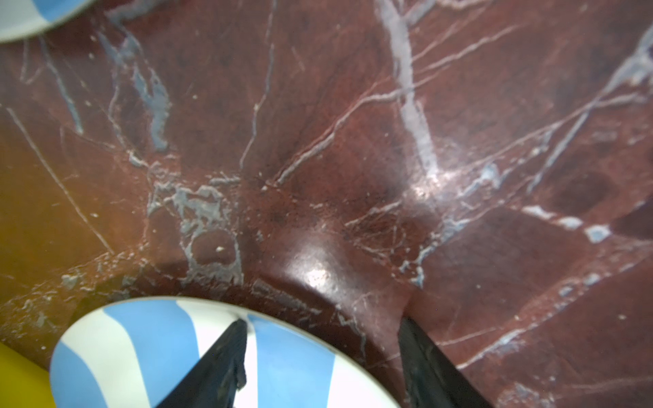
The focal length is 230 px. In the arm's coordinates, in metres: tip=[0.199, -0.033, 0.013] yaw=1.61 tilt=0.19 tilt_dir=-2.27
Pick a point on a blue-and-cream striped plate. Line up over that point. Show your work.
Blue-and-cream striped plate: at (128, 352)
Spot straight below the gripper: (320, 318)
Offset right in the picture: about -0.096 m
Offset up in the picture: about -0.027 m
Picture right, in the arm's axes = (cos(yaw), sin(yaw)) = (cos(1.61), sin(1.61)) = (-0.039, 0.999)
Picture up, in the arm's axes = (-sin(yaw), cos(yaw)) = (-0.999, -0.039)
Move = offset right * picture right + offset up * picture up = -0.096 * (-0.039, 0.999) + (-0.027) * (-0.999, -0.039) = (0.031, -0.095) m
New position = tip + move = (0.199, -0.033) + (0.031, -0.095) = (0.230, -0.128) m
Distance to move = sqrt(0.031^2 + (-0.095)^2) = 0.100 m
Lined up already (within 0.02 m)? 0.100 >= 0.02, so no
